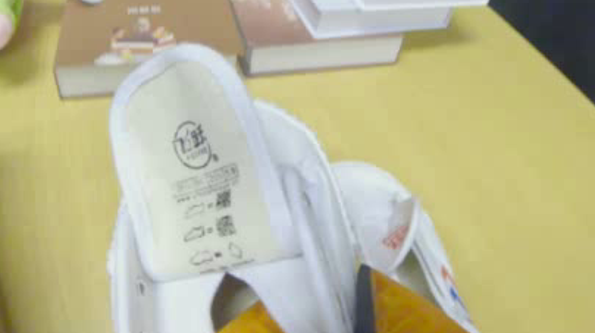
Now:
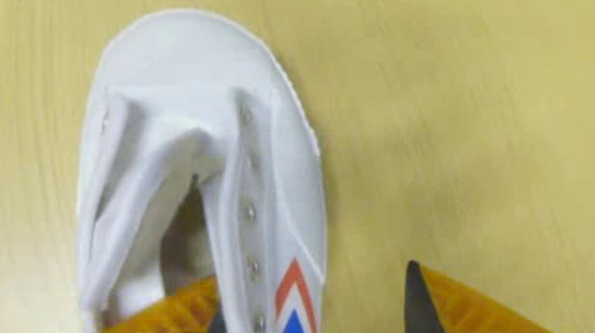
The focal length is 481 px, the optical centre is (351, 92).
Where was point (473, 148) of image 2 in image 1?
[507, 221]
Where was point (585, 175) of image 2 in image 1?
[577, 227]
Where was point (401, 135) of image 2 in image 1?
[466, 219]
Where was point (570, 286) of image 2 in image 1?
[590, 290]
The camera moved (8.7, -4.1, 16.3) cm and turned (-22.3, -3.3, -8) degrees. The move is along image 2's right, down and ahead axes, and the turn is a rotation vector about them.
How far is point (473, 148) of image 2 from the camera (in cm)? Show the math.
Match in image 1: (507, 221)
Lens distortion: too large to triangulate
Estimated depth ≈ 24.0 cm
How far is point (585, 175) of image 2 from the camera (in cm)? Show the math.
Match in image 1: (577, 227)
Lens distortion: too large to triangulate
Estimated depth ≈ 25.1 cm
